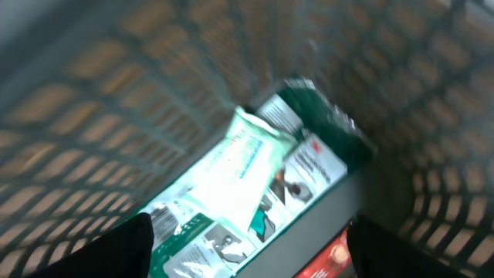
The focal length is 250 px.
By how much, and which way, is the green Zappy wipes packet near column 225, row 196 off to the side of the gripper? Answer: left by 2.7 centimetres
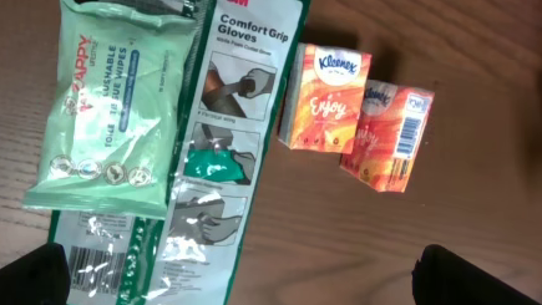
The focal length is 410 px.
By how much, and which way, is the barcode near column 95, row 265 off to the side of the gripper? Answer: left by 9.7 centimetres
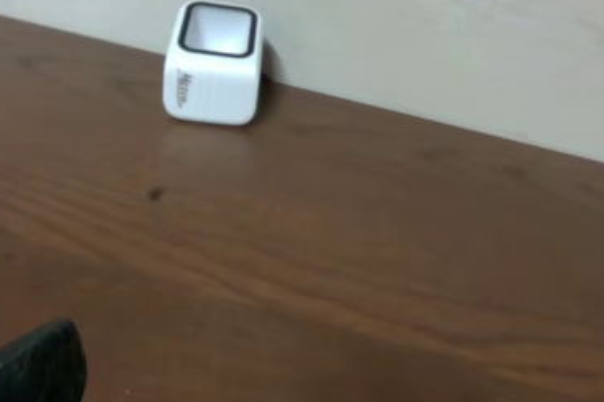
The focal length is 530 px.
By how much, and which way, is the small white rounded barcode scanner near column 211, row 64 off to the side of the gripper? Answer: left by 12.1 centimetres
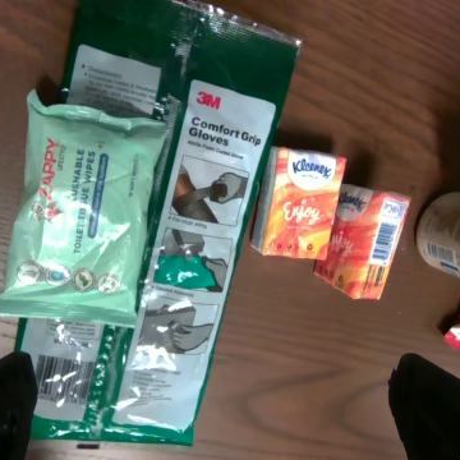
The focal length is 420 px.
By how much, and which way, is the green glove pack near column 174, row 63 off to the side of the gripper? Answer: left by 2.2 centimetres
